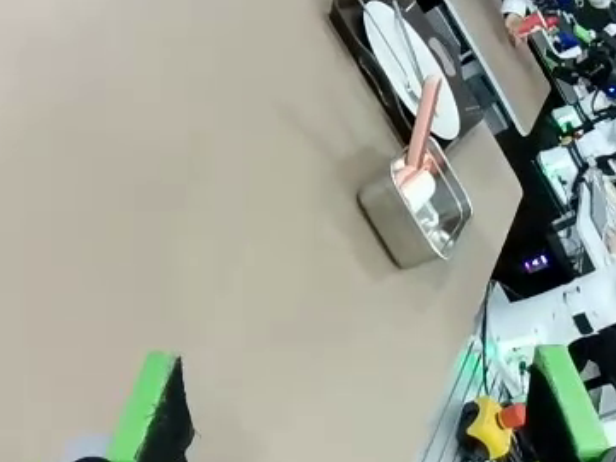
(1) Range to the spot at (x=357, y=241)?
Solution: 648 millimetres
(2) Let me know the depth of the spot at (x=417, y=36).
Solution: 1056 millimetres
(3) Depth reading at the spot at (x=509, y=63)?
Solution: 2409 millimetres
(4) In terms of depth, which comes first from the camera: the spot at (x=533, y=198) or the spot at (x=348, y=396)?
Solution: the spot at (x=348, y=396)
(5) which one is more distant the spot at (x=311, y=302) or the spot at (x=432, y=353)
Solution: the spot at (x=432, y=353)
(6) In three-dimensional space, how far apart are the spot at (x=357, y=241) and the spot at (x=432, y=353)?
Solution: 157 millimetres
